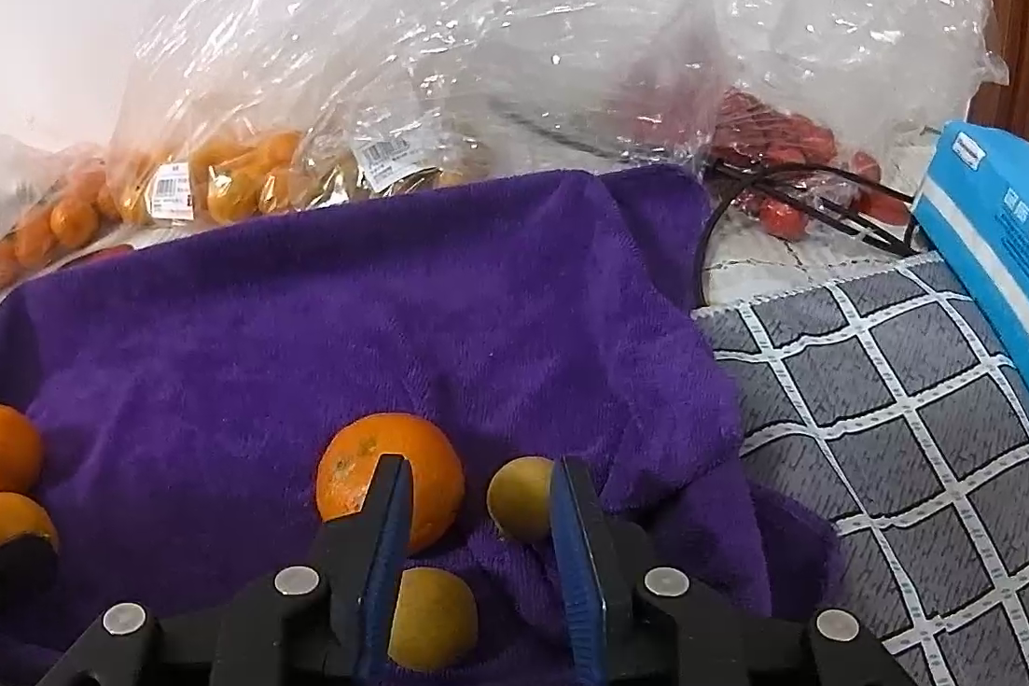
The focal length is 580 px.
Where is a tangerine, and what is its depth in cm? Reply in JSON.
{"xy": [435, 470], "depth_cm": 14.7}
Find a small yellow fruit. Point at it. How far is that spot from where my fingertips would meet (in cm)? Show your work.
Where the fingertips would meet: at (486, 486), depth ≈ 12.9 cm
Small yellow fruit: at (518, 499), depth ≈ 14.5 cm
Forward = object depth − fingertip depth = 14.5 − 12.9 = 1.6 cm
Right of the fingertips ≈ 0.8 cm
Down from the fingertips ≈ 0.8 cm
Straight-line distance = √(forward² + right² + down²) = √(1.6² + 0.8² + 0.8²) = 2.0 cm
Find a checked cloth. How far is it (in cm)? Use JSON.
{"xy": [937, 531], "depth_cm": 12.8}
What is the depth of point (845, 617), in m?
0.06
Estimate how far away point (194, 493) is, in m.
0.18
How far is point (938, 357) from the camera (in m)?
0.17
